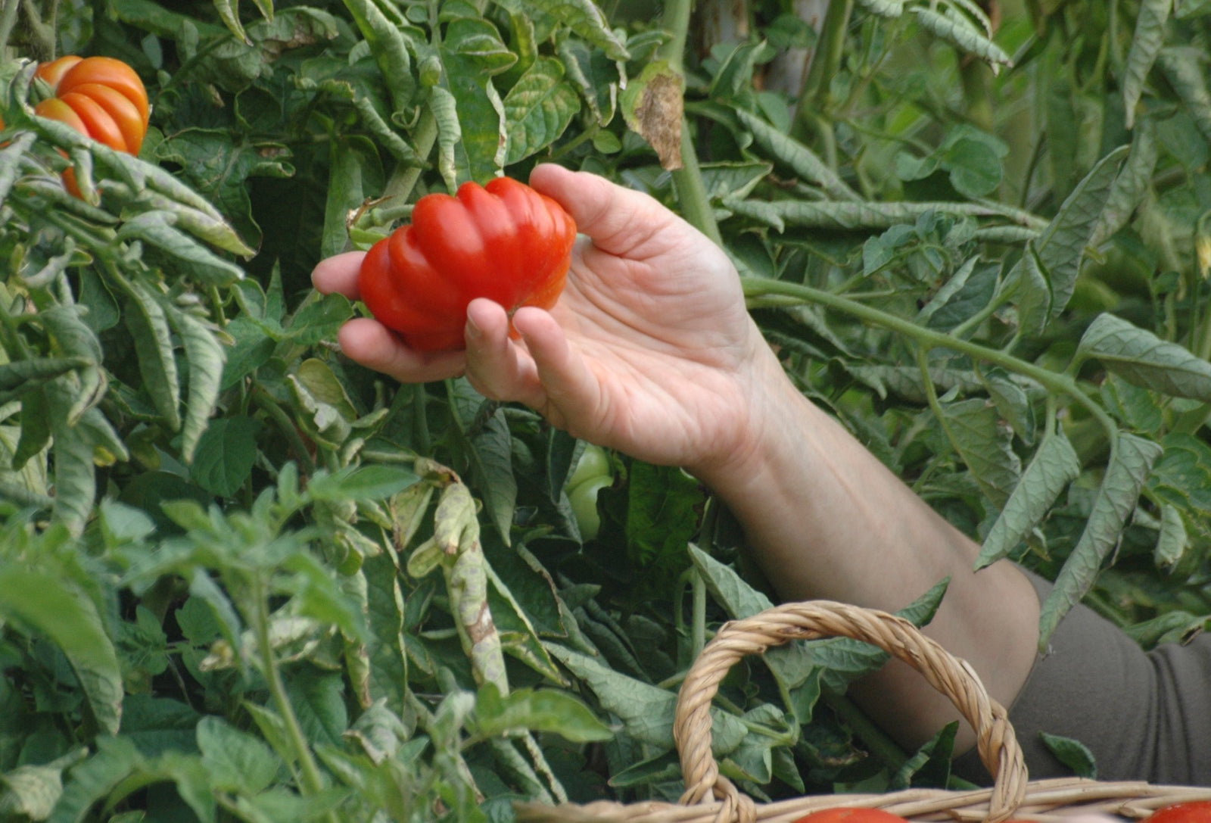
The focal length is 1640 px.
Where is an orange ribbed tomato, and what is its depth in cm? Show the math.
Position in the image: (96, 102)
Endpoints: (42, 63), (142, 139)
Apparent size = √((142 - 42)² + (139 - 63)²) = 126 px
Real size ≈ 4.5 cm
Depth = focal length × real size / apparent size = 1640 × 4.5 / 126 = 58.6 cm
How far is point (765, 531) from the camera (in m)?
0.729
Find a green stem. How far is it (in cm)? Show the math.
Position in the image: (932, 340)
Endpoints: (746, 278), (1117, 427)
Apparent size = √((1117 - 746)² + (427 - 278)²) = 400 px
Real size ≈ 16.9 cm
Depth = focal length × real size / apparent size = 1640 × 16.9 / 400 = 69.3 cm
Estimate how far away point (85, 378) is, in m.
0.489
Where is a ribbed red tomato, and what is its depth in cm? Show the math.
Position in the image: (466, 260)
Endpoints: (367, 303), (568, 216)
Apparent size = √((568 - 367)² + (303 - 216)²) = 219 px
Real size ≈ 8.2 cm
Depth = focal length × real size / apparent size = 1640 × 8.2 / 219 = 61.4 cm
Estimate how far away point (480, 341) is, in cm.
60.5
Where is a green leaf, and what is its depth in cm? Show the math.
Position in the image: (849, 212)
Endpoints: (728, 210), (1004, 212)
Apparent size = √((1004 - 728)² + (212 - 210)²) = 276 px
Real size ≈ 12.7 cm
Depth = focal length × real size / apparent size = 1640 × 12.7 / 276 = 75.5 cm
